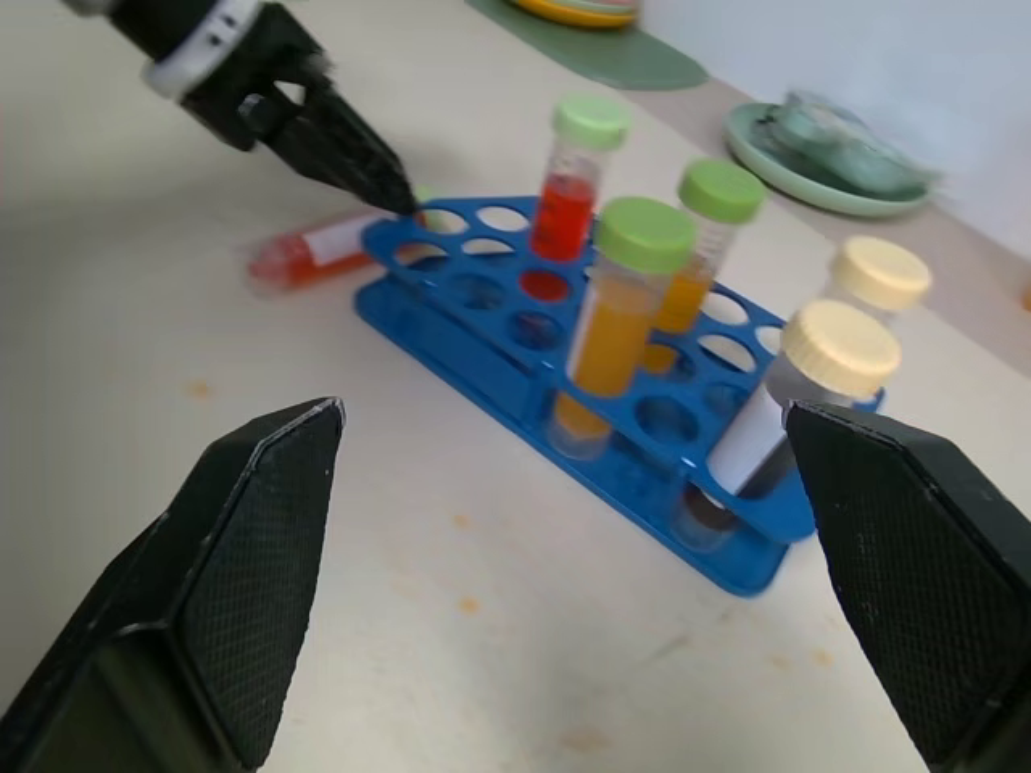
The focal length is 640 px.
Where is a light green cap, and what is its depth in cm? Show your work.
Position in the image: (646, 234)
Edge pixels: (599, 220), (691, 250)
Span in the image = √((691 − 599)² + (250 − 220)²) = 97 px
Actual span ≈ 3.5 cm
Distance = focal length × actual span ÷ span in the image = 640 × 3.5 ÷ 97 = 23.1 cm
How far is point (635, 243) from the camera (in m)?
0.224
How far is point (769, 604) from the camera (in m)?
0.267
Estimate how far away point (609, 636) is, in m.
0.242
